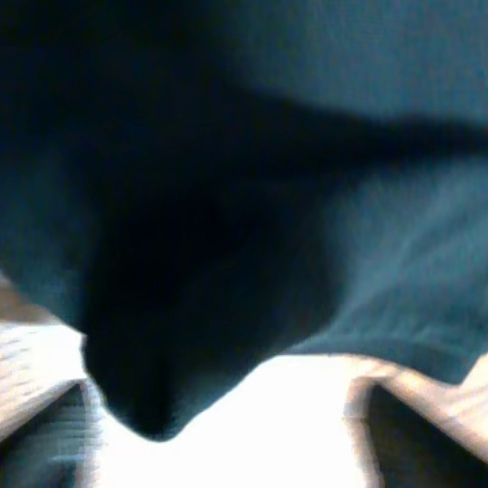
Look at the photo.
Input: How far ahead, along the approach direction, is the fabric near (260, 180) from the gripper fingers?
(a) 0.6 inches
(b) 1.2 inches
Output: (b)
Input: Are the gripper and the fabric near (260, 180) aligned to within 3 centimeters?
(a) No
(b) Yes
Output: (a)
